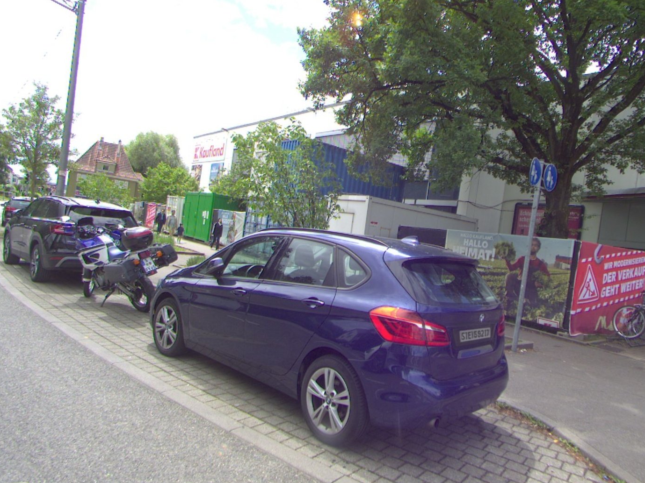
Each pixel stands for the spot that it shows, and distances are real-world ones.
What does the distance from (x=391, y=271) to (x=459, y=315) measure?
58 centimetres

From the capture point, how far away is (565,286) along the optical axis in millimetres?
9299

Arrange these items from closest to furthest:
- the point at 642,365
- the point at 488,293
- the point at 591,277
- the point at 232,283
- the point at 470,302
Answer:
the point at 470,302
the point at 488,293
the point at 232,283
the point at 642,365
the point at 591,277

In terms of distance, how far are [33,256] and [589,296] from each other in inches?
448

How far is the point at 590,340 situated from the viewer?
933 cm

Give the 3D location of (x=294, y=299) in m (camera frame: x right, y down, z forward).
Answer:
(-0.22, 0.46, 3.83)

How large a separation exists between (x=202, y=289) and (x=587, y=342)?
8.09m

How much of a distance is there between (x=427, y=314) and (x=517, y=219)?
23342 millimetres

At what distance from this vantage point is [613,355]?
8018 mm

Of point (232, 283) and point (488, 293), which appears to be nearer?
point (488, 293)

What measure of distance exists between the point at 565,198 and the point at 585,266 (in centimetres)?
675

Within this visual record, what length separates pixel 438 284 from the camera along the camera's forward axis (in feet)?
15.2

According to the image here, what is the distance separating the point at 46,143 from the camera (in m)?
19.4

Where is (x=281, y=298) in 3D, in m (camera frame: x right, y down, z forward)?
(-0.34, 0.47, 3.95)

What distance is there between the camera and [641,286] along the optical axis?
10631 mm

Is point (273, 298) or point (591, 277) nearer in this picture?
point (273, 298)

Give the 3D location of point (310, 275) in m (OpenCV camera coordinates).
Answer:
(-0.10, 0.31, 4.45)

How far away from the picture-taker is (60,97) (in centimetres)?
2065

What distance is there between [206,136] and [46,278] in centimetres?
5056

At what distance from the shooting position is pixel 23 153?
20333mm

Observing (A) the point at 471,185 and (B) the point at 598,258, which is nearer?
(B) the point at 598,258

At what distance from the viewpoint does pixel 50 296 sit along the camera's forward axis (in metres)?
8.23

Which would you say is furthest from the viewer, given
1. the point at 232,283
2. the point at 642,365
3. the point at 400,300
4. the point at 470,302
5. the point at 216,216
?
the point at 216,216
